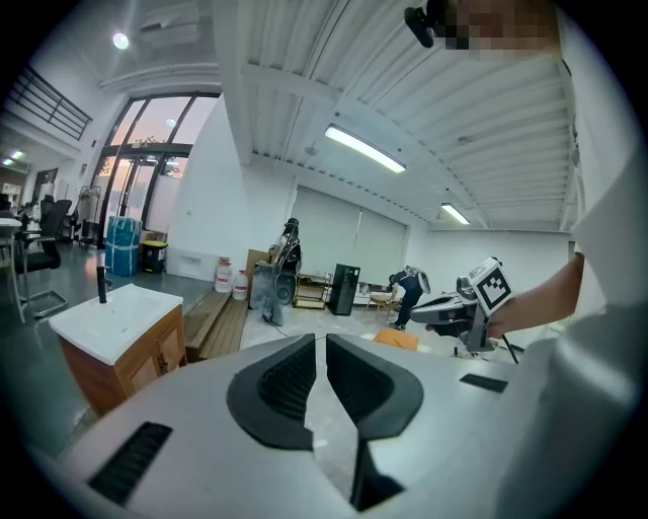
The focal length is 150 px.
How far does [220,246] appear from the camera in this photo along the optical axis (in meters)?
2.607

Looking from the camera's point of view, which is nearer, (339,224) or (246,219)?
(246,219)

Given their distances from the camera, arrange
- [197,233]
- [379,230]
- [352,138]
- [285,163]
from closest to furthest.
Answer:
[352,138]
[197,233]
[285,163]
[379,230]

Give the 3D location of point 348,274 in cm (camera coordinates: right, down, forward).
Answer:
(51.6, 22.6, 305.2)

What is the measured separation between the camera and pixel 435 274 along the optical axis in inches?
170.17

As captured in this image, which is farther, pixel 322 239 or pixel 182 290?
pixel 322 239

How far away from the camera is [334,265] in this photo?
3659mm

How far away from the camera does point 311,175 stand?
3.086 meters

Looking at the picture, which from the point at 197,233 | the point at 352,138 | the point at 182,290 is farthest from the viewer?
the point at 197,233

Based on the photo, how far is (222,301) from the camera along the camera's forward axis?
6.554 feet

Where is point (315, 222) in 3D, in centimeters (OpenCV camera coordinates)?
(-17.8, -92.1, 339.4)

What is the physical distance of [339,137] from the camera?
4.814ft

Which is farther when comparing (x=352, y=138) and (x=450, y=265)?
(x=450, y=265)

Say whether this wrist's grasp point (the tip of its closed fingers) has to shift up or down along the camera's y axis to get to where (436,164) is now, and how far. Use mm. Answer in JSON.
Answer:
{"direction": "up", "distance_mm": 1566}

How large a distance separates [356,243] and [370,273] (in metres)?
0.916

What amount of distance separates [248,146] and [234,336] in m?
3.020

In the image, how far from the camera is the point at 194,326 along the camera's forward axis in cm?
123.5

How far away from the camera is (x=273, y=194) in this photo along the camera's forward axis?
9.488 feet

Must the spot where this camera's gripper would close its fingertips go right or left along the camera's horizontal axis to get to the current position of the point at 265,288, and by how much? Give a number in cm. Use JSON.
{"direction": "left", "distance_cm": 97.0}

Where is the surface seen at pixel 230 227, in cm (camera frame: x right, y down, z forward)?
(-179.1, -68.6, 265.0)

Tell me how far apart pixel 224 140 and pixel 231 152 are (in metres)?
0.360

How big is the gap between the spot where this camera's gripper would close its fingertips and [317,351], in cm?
192.4

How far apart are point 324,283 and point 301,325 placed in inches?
52.93

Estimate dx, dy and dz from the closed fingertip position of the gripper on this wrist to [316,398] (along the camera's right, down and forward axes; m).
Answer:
(-0.065, 1.079, 0.917)

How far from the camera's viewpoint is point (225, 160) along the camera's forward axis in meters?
2.427

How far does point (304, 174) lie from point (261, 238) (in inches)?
64.82

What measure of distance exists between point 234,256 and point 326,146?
2600mm
